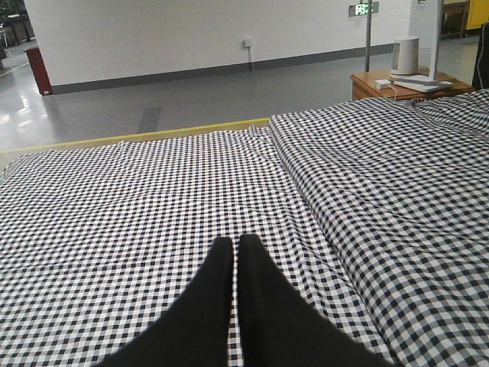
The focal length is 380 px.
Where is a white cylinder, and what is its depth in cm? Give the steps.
Position in the image: (406, 46)
Endpoints: (404, 75), (405, 36)
Size in pixels = sqrt((405 - 404)^2 + (75 - 36)^2) = 39 px
True size ≈ 18.0 cm
Distance = focal length * true size / size in pixels = 380 * 18.0 / 39 = 175.4 cm
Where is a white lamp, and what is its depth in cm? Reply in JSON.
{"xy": [422, 83], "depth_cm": 171.1}
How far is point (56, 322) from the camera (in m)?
0.691
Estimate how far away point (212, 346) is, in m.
0.073
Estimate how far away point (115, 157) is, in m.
1.379
